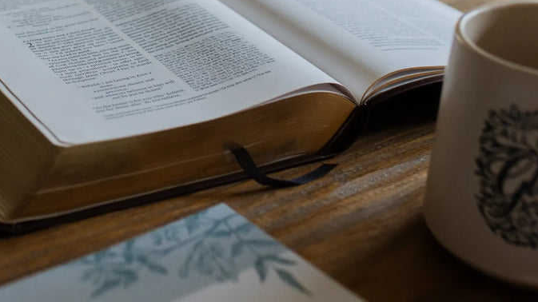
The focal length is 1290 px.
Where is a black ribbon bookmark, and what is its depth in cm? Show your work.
Pixel: (272, 180)
Edges: (237, 163), (325, 175)
Apparent size = sqrt((325 - 237)**2 + (175 - 163)**2) = 89 px
True size ~ 3.9 cm
Depth = focal length * true size / apparent size = 1290 * 3.9 / 89 = 56.5 cm
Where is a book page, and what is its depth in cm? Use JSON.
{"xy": [107, 40], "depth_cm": 62.7}
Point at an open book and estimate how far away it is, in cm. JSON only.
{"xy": [150, 63], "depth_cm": 60.3}
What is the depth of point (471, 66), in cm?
49.0
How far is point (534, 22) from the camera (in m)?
0.529
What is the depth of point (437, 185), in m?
0.514
